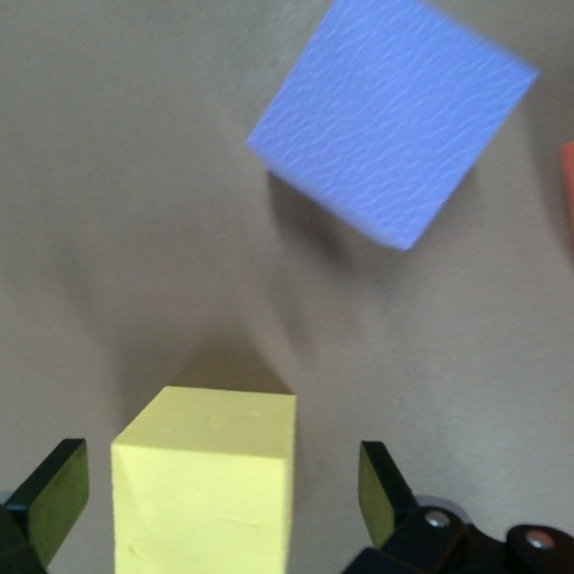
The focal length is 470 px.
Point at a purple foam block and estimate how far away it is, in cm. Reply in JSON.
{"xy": [396, 96], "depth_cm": 13.5}
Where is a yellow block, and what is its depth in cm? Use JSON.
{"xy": [205, 459], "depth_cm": 15.9}
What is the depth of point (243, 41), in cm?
19.8
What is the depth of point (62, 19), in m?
0.21
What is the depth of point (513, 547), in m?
0.10
